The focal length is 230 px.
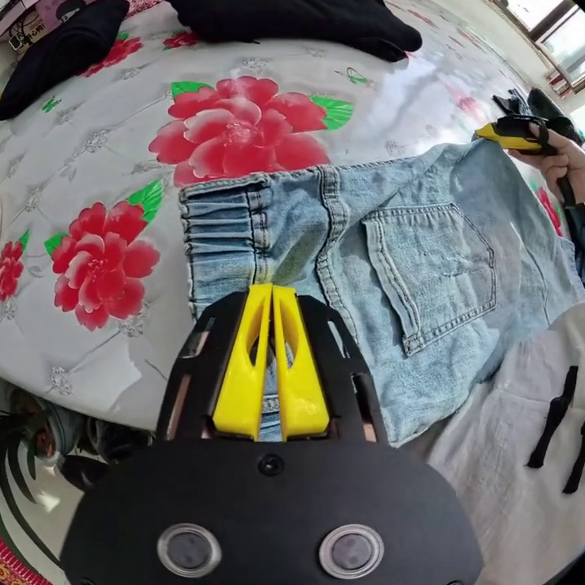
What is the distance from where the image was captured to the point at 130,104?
17.6cm

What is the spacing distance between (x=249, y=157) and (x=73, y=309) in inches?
8.86

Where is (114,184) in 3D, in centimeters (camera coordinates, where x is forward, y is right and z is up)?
(17.0, -17.7, 10.8)

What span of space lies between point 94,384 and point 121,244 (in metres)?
0.133

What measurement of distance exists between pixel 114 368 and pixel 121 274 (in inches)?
3.27

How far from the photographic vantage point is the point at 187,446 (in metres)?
0.048

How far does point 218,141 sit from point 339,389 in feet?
0.780

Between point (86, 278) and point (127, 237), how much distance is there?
0.058 m

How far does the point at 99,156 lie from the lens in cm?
16.7

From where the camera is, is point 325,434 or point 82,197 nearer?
point 325,434

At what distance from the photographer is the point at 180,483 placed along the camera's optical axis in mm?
39

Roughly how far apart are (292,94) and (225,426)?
1.053 ft

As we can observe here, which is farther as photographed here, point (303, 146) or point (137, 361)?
point (303, 146)

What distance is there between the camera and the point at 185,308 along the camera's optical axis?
0.568ft

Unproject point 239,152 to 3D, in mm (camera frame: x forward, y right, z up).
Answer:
(196, -50, 137)

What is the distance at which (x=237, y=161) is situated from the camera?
0.195m

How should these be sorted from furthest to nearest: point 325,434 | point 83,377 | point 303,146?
point 303,146 → point 83,377 → point 325,434

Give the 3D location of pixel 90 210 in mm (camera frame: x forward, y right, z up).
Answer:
(163, -201, 82)

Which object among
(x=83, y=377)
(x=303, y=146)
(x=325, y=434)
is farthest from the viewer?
(x=303, y=146)

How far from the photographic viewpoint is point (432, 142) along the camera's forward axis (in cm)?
25.6

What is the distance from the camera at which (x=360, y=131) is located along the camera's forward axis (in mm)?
228

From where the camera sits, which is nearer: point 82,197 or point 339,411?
point 339,411

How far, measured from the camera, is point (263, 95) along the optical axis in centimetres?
20.8
